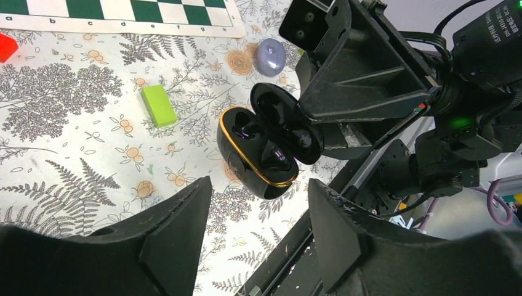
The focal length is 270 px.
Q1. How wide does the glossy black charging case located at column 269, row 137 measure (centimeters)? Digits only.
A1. 4.9

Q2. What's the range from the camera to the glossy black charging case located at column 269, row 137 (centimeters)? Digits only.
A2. 14.0

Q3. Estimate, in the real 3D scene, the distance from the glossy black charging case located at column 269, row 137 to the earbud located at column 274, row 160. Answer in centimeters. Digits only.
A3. 1.4

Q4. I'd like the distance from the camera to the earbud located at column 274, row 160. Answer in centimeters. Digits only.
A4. 13.4

